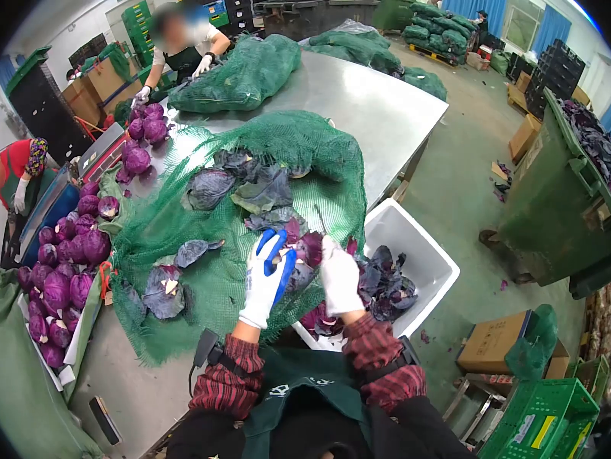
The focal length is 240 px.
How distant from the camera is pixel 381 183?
0.649 metres

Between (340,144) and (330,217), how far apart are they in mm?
188

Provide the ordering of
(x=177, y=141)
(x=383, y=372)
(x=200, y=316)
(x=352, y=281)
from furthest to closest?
(x=177, y=141) > (x=200, y=316) > (x=352, y=281) > (x=383, y=372)

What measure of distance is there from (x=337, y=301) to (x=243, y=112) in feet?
2.748

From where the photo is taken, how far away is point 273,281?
38.9 cm

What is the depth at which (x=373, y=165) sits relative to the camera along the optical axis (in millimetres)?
684

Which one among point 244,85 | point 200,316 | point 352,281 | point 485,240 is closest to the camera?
point 352,281

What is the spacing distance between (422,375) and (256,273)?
1.140 feet

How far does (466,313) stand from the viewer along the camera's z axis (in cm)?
118.7

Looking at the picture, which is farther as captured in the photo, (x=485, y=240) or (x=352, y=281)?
(x=485, y=240)

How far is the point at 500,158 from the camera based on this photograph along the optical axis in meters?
1.877

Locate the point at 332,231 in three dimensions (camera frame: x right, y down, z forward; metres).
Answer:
(0.067, 0.005, 0.584)

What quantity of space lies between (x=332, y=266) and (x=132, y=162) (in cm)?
82.0

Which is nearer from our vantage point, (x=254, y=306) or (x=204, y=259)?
(x=254, y=306)

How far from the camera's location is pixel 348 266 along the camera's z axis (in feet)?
1.399

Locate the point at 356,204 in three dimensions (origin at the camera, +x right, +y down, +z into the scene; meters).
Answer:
(0.127, -0.062, 0.571)

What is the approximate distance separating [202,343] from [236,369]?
2.87 inches

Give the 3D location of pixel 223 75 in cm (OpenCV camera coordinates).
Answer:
(-33.6, -63.4, 76.5)

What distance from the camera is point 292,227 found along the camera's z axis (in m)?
0.507

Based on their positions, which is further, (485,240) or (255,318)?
(485,240)

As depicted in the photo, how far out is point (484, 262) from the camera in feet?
4.397

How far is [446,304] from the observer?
1.228 metres

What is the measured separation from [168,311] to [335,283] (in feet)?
1.357
